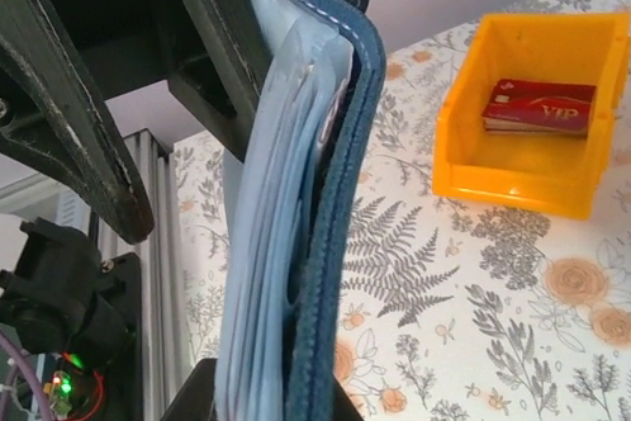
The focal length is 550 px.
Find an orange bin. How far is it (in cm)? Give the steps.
Pixel: (513, 179)
Edges: (450, 90), (613, 117)
Size in the image = √((613 - 450)² + (117 - 90)²) = 165 px
Physical size ≈ 12.2 cm
Depth = focal length × physical size / size in the image = 550 × 12.2 / 165 = 40.7 cm
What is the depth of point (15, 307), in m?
0.40
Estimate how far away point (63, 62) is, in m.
0.10
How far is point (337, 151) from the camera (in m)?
0.07
